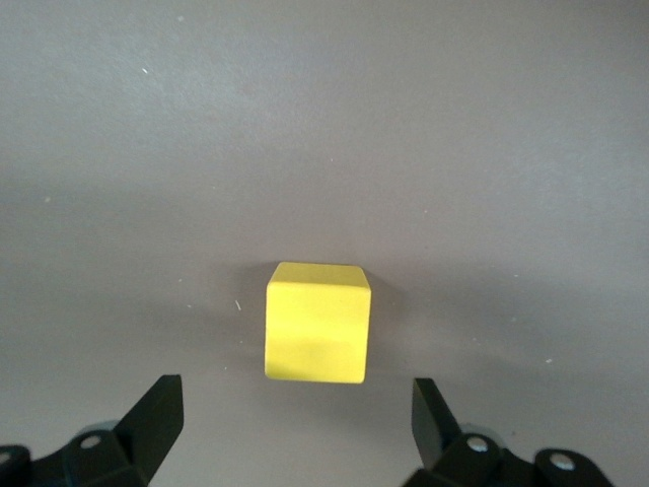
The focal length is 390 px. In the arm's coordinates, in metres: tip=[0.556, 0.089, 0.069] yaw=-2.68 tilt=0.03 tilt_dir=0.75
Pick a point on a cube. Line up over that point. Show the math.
Cube: pixel (315, 322)
Spot straight below the gripper: (305, 362)
Offset right in the image ≈ 0.005 m
Offset up in the image ≈ 0.021 m
Image right, in the arm's axes = (cos(yaw), sin(yaw)) = (cos(-2.68), sin(-2.68)) = (-0.895, -0.445)
Image up, in the arm's axes = (-sin(yaw), cos(yaw)) = (0.445, -0.895)
Move = offset right × image right + offset up × image up = 0.005 × (-0.895, -0.445) + 0.021 × (0.445, -0.895) = (0.005, -0.021) m
Goal = tip + move = (0.556, 0.089) + (0.005, -0.021) = (0.561, 0.068) m
Length of the move = √(0.005² + (-0.021)²) = 0.022 m
Lined up to begin with (within 0.02 m)? 0.022 ≥ 0.02, so no
